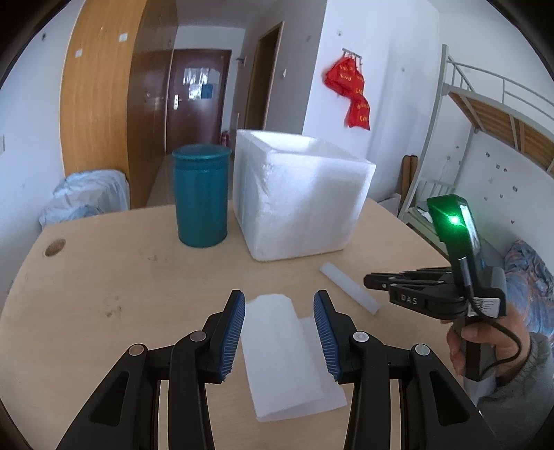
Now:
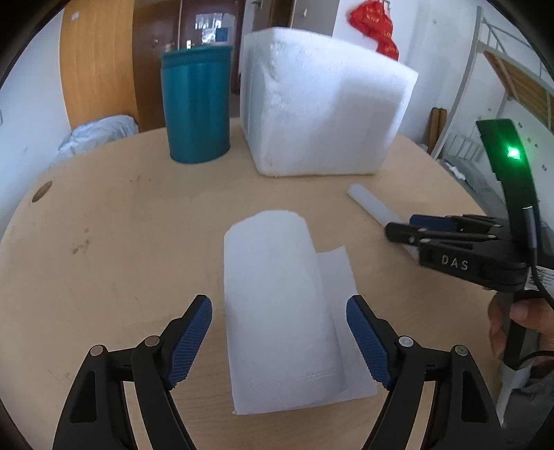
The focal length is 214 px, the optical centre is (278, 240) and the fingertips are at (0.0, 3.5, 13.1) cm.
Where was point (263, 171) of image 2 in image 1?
[256, 258]
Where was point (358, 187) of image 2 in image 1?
[329, 266]
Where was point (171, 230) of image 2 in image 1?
[193, 305]
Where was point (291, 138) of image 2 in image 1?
[278, 235]
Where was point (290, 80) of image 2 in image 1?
[277, 193]
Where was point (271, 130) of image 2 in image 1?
[263, 231]
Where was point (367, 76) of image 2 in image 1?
[333, 179]
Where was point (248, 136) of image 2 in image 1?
[242, 224]
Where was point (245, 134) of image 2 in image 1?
[238, 219]
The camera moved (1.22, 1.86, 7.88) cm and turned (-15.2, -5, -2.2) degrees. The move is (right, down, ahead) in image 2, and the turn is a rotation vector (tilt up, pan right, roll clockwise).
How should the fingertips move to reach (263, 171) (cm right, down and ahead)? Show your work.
Same point in image 1: (256, 258)
Lens distortion: too large to triangulate
Depth: about 22.3 cm
Right of the camera: about -1.6 cm
Down from the camera: about -7.5 cm
Offset = (right, down, depth) - fingertips = (-1.6, -7.5, 22.3) - (0.0, 3.5, 13.1) = (-1.6, -11.0, 9.2) cm
Is that point where the fingertips would close? no
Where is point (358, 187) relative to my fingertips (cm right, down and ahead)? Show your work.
Same point in image 1: (329, 266)
Lens distortion: too large to triangulate
Depth: about 23.1 cm
Right of the camera: about 9.3 cm
Down from the camera: about -6.2 cm
Offset = (right, down, depth) - fingertips = (9.3, -6.2, 23.1) - (0.0, 3.5, 13.1) = (9.3, -9.7, 10.0) cm
Is that point where the fingertips would close? no
